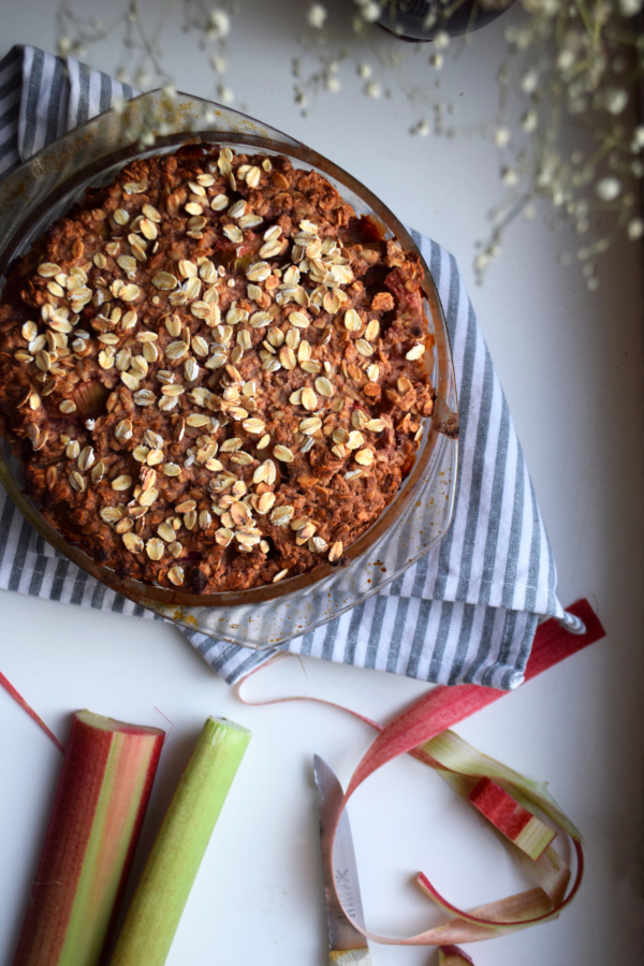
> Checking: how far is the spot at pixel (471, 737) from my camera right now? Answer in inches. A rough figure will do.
21
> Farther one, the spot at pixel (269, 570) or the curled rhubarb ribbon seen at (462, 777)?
curled rhubarb ribbon seen at (462, 777)
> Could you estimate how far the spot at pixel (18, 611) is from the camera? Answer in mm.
508
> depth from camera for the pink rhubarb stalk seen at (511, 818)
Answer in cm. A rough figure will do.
52
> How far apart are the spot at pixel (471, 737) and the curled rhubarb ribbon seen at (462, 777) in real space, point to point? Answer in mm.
19
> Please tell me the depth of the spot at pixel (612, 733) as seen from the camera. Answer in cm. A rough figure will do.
54
